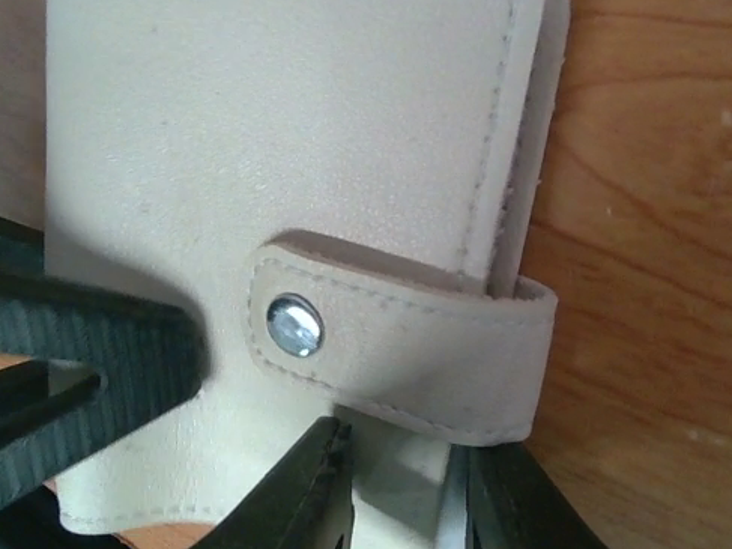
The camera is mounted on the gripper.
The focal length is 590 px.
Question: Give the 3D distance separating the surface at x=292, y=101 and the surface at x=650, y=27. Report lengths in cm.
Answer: 4.6 cm

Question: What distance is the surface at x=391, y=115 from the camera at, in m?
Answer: 0.073 m

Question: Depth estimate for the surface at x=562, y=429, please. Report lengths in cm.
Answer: 8.8 cm

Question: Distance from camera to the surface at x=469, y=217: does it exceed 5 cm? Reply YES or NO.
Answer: YES

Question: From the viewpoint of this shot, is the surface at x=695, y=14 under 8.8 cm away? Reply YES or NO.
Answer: YES

